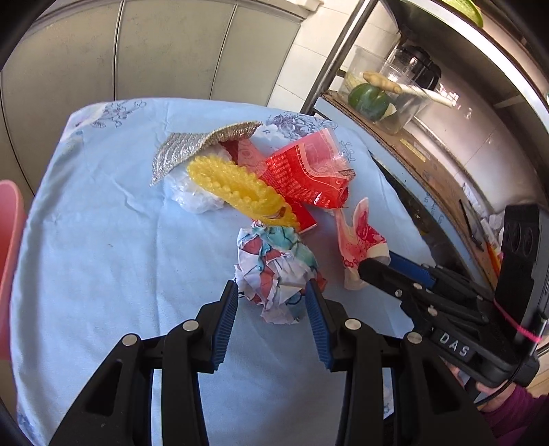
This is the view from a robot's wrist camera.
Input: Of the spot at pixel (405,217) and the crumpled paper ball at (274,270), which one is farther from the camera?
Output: spot at pixel (405,217)
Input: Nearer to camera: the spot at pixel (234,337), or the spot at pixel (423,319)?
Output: spot at pixel (423,319)
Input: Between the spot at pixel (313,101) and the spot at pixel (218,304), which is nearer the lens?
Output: spot at pixel (218,304)
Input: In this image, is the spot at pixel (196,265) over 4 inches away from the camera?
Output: Yes.
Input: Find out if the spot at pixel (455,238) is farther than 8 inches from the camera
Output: Yes.
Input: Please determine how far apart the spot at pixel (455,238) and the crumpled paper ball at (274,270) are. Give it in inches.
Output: 18.3
